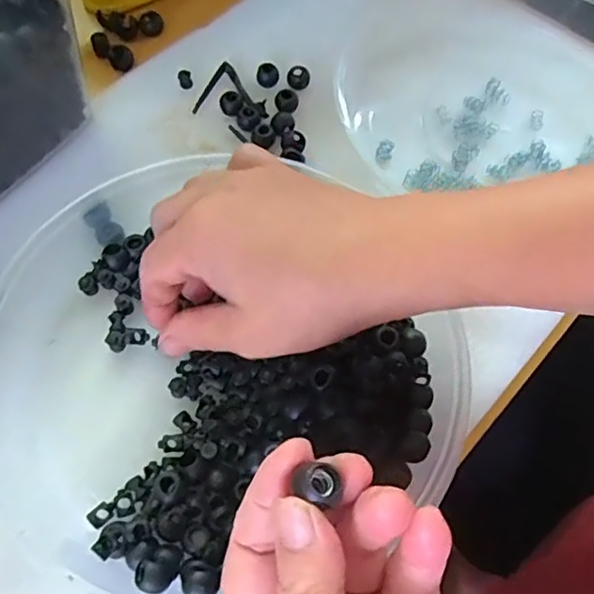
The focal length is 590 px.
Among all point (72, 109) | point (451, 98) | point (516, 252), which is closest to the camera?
point (516, 252)

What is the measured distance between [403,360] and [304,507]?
0.139 meters

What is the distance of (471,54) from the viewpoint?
17.27 inches

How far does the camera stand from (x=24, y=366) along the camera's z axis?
317mm

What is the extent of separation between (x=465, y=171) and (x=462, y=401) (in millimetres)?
168

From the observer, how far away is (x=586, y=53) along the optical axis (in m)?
0.444

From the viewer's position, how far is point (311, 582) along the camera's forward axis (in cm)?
16.7

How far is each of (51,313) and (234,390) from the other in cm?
11.6

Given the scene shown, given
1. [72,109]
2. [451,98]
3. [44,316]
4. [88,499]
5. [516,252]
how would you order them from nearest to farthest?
1. [516,252]
2. [88,499]
3. [44,316]
4. [72,109]
5. [451,98]

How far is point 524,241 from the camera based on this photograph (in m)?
0.235

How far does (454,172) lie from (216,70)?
18.2 cm

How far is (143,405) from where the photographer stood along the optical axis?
0.304m

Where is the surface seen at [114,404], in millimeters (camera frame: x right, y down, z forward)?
(-95, 56, 307)

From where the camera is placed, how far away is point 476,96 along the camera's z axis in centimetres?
41.2

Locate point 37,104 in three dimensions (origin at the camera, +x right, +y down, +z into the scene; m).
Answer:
(-0.152, -0.113, 0.345)

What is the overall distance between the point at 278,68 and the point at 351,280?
245mm

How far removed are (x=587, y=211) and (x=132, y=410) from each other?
0.232 metres

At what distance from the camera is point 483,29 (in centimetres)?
44.9

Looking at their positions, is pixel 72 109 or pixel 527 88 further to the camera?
pixel 527 88

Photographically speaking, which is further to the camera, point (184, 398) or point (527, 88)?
point (527, 88)

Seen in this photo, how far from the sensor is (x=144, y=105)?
40.5 centimetres

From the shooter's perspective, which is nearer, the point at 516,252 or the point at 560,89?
the point at 516,252

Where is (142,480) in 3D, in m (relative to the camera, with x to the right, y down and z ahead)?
(-0.074, 0.088, 0.282)
